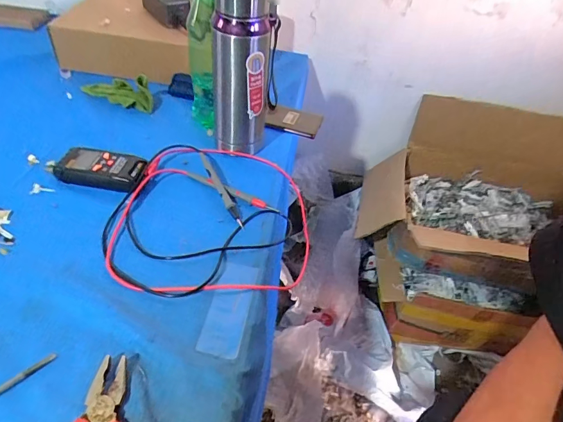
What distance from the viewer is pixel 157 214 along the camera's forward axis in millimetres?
508

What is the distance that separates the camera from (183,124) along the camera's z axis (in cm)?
65.6

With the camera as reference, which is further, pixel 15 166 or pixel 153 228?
pixel 15 166

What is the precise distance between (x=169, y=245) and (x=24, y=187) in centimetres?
22.8

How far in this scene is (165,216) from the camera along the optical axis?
0.507 meters

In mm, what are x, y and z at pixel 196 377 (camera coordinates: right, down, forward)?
(-79, 155, 362)

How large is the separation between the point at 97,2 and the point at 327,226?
802 millimetres

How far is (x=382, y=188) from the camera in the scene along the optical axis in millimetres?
1121

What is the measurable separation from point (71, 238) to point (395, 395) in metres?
0.786

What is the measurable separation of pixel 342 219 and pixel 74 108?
0.700m

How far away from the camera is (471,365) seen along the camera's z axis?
3.468 feet

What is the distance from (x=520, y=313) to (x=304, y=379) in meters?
0.526

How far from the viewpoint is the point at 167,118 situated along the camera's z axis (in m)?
0.675

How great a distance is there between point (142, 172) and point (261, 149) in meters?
0.195

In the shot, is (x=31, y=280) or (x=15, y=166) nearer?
(x=31, y=280)

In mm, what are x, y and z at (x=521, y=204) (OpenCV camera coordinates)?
(636, -18, 1032)

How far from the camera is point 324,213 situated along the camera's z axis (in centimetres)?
109.2

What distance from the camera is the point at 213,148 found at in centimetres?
62.1

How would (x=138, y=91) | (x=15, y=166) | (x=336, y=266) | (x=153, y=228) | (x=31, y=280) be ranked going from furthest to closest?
1. (x=336, y=266)
2. (x=138, y=91)
3. (x=15, y=166)
4. (x=153, y=228)
5. (x=31, y=280)

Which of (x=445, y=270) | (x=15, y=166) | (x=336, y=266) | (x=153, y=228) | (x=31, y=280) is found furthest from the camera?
(x=336, y=266)

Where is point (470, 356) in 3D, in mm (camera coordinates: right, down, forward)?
(513, 394, 1056)

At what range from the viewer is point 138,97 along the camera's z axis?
670 mm

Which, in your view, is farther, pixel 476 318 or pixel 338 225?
pixel 338 225
